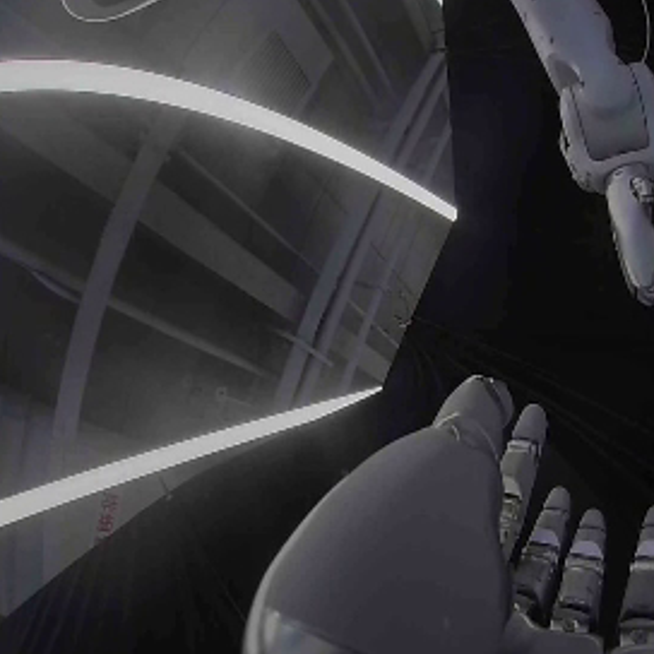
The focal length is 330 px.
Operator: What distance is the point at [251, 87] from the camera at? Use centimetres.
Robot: 222.3
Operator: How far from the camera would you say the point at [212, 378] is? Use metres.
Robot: 2.419
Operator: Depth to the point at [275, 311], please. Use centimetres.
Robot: 258.8
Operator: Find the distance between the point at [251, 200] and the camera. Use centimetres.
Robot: 243.8
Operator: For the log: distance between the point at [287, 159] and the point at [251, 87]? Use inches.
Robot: 20.8
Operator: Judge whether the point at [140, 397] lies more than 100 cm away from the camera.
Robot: Yes
